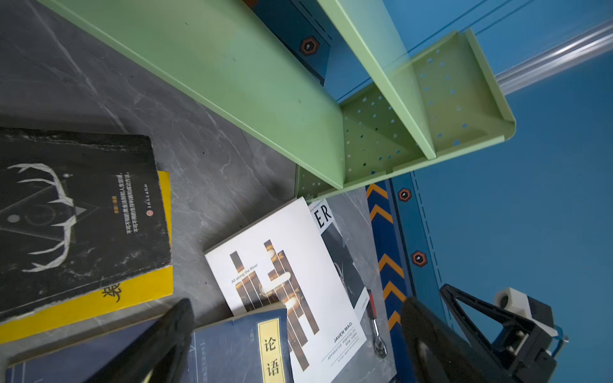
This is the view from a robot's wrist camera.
Is the cover @ (84, 230) within 160 mm of the gripper's fingertips, taking the shortest straight path?
no

To align with the stationary gripper, must the yellow book @ (150, 286) move right?
yes

Is the gripper's fingertip position past the yellow book @ (150, 286) after moving 49 mm forward?
no

